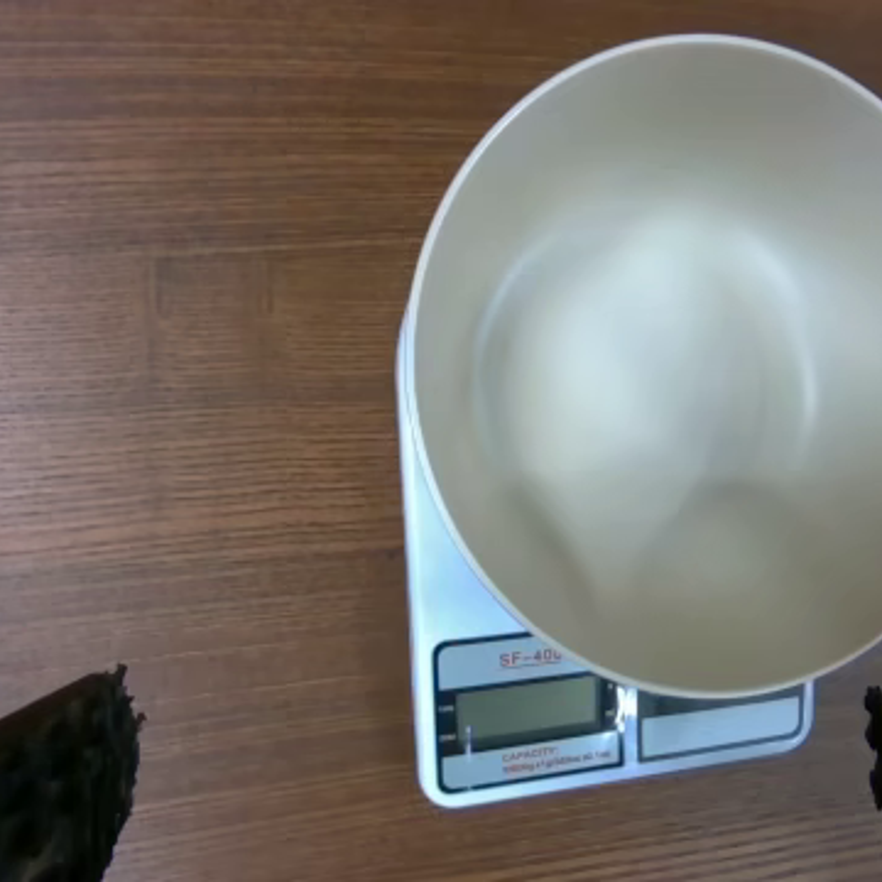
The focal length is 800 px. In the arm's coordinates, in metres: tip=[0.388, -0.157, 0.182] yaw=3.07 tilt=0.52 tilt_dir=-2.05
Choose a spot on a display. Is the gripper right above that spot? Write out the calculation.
Display: pixel (547, 709)
Spot straight below the gripper: (403, 554)
Gap right in the image ≈ 0.050 m
Gap up in the image ≈ -0.056 m
Image right, in the arm's axes = (cos(yaw), sin(yaw)) = (cos(3.07), sin(3.07)) = (-0.997, 0.072)
Image up, in the arm's axes = (-sin(yaw), cos(yaw)) = (-0.072, -0.997)
Move = gap right · image right + gap up · image up = 0.050 · (-0.997, 0.072) + (-0.056) · (-0.072, -0.997) = (-0.046, 0.059) m
Target = tip + move = (0.388, -0.157) + (-0.046, 0.059) = (0.342, -0.098) m
Distance to move = √((-0.046)² + 0.059²) = 0.075 m
Lined up (within 0.02 m)? 0.075 ≥ 0.02, so no
